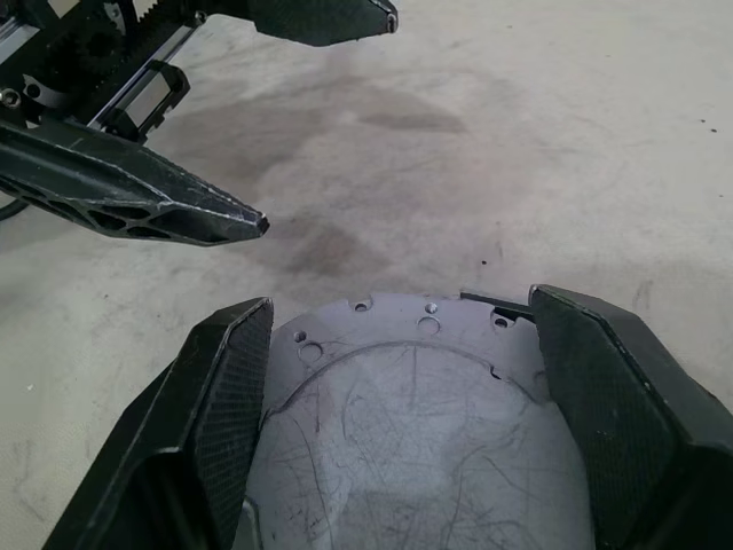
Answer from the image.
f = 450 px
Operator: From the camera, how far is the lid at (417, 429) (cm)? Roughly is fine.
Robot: The z-distance from the camera to the lid at (417, 429) is 9 centimeters.
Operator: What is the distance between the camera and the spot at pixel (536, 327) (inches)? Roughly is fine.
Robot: The range from the camera to the spot at pixel (536, 327) is 4 inches.
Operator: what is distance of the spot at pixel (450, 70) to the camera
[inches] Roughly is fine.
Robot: The spot at pixel (450, 70) has a depth from the camera of 8 inches.
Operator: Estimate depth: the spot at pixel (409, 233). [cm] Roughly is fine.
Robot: Seen from the camera, the spot at pixel (409, 233) lies at a depth of 15 centimeters.
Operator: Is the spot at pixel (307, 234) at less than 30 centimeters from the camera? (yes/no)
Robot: yes
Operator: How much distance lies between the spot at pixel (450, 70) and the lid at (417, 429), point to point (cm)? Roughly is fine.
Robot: The segment joining the spot at pixel (450, 70) and the lid at (417, 429) has a length of 17 centimeters.
